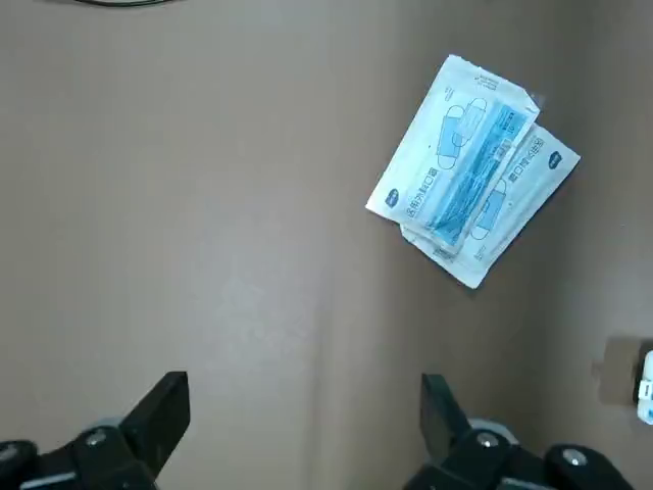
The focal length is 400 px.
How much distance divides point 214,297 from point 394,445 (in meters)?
0.368

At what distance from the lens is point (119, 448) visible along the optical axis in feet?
0.306

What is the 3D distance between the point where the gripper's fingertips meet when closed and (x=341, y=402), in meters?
0.504

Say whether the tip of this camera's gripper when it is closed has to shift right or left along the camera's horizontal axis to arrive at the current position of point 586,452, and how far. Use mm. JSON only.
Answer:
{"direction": "right", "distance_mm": 67}

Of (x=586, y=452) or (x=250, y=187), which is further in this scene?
(x=250, y=187)

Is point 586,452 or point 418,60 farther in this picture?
point 418,60

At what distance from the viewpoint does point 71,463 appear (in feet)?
0.290

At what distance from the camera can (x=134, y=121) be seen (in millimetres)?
580

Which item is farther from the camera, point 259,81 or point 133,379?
point 133,379

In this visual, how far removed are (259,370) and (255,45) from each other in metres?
0.485

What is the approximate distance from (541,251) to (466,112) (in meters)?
0.234

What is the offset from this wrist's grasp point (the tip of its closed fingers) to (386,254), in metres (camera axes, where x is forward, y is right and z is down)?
(0.439, 0.095, -0.045)

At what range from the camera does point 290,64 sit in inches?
22.34

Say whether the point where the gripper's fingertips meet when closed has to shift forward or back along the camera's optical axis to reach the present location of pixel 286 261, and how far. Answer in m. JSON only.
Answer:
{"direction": "forward", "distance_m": 0.442}

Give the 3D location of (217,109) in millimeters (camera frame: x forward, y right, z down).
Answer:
(576, -161, -206)

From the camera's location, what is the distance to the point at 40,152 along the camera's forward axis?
587 mm

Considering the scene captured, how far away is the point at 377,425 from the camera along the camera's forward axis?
2.051ft

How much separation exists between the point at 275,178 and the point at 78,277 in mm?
344

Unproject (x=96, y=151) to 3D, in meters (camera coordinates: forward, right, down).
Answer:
(0.585, -0.345, -0.148)

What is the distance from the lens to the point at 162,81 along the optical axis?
1.879ft

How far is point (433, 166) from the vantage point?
22.17 inches

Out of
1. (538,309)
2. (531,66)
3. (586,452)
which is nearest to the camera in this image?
(586,452)

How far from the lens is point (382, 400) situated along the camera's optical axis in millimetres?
620

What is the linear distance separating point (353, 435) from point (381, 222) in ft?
1.119

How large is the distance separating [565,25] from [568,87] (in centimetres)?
8.6

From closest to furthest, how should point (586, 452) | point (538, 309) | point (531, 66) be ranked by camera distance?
point (586, 452), point (531, 66), point (538, 309)

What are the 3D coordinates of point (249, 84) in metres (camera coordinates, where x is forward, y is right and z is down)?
(0.571, -0.114, -0.241)
